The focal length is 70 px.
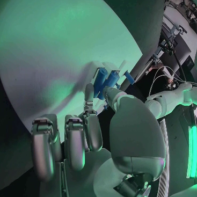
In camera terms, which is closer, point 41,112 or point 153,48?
point 41,112

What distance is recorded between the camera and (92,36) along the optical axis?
75 mm

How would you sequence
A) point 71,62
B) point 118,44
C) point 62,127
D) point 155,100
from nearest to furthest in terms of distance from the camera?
point 71,62 → point 118,44 → point 62,127 → point 155,100

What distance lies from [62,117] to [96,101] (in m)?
0.13

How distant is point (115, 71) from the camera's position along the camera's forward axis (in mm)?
137

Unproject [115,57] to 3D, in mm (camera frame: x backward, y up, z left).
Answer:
(-141, 69, -34)

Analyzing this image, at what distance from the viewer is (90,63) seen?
10.5 centimetres

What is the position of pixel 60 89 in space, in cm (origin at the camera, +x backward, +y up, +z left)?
(-9.6, 1.1, 5.4)

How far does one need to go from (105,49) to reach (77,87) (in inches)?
2.72

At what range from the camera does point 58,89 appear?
93 millimetres

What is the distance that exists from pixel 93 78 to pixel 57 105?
71 millimetres

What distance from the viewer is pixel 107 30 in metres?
0.08

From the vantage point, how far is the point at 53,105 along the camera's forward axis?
10.3 centimetres

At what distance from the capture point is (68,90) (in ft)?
0.36

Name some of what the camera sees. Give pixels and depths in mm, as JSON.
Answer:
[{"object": "long blue cylinder", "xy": [101, 79], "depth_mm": 118}]

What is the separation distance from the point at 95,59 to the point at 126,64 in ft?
0.41

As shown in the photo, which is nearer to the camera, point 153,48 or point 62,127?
point 62,127

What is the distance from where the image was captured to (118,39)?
0.11m
